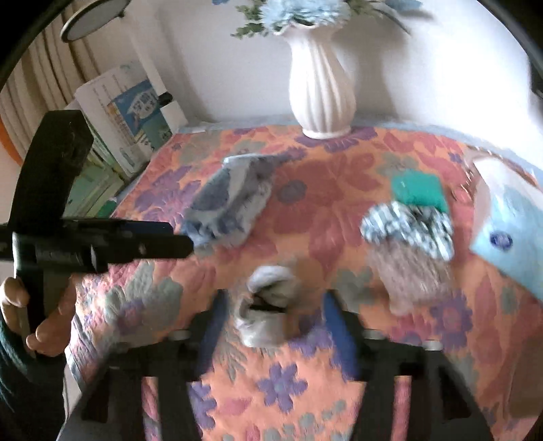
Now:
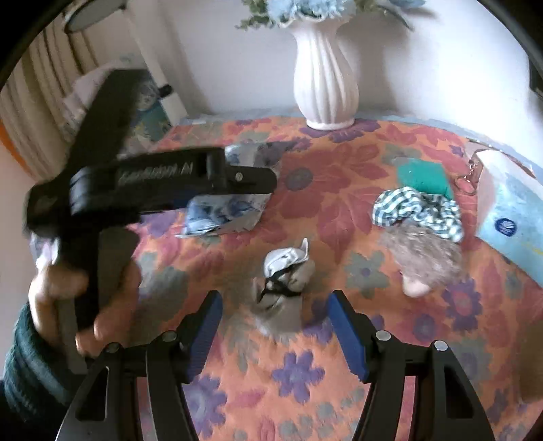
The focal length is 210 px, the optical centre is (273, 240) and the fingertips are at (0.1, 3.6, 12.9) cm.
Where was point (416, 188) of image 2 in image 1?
[408, 203]
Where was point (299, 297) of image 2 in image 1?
[285, 313]
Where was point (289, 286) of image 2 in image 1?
[275, 301]
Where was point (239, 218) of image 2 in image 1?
[227, 234]
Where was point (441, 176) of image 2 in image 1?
[435, 188]
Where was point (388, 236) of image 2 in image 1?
[375, 254]
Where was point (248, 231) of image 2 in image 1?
[239, 245]
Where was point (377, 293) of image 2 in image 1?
[363, 309]
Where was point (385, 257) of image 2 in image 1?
[373, 274]
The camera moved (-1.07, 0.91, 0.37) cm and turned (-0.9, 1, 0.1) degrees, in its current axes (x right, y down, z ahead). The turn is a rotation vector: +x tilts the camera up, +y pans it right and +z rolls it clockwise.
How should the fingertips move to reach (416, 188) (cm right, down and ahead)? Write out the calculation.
Same point in image 1: (408, 203)
Lens distortion: too large to triangulate
Depth by eye ≈ 13.7 cm
Right of the camera ≈ 11.6 cm
Down from the camera ≈ -4.2 cm
Offset = (right, down, depth) - fingertips = (11.6, -4.2, 13.7) - (0.1, 3.6, 12.9) = (11.5, -7.8, 0.8) cm
Between the fingers? no
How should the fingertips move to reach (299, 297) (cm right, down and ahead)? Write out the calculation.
Same point in image 1: (285, 313)
Lens distortion: small
Without the rotation = (285, 313) rotated by (0.9, -1, -0.1) degrees = (281, 309)
Shift in x = 281 - 299 = -18 px
Pixels from centre = 281 - 273 = 8 px
Depth = (focal length · move right - pixels from centre · move ahead) / shift = (210 · (-1.07) - 8 · 0.37) / (-18) = (-224.7 - 2.96) / (-18) = -227.66 / (-18) = 12.6 cm
Right of the camera = (x - centre x) · depth / focal length = (299 - 273) · 12.6 / 210 = 1.6 cm
Down from the camera = (y - centre y) · depth / focal length = (297 - 240) · 12.6 / 210 = 3.4 cm
Offset = (right, down, depth) - fingertips = (1.6, 3.4, 12.6) - (0.1, 3.6, 12.9) = (1.5, -0.2, -0.3) cm
Between the fingers? yes
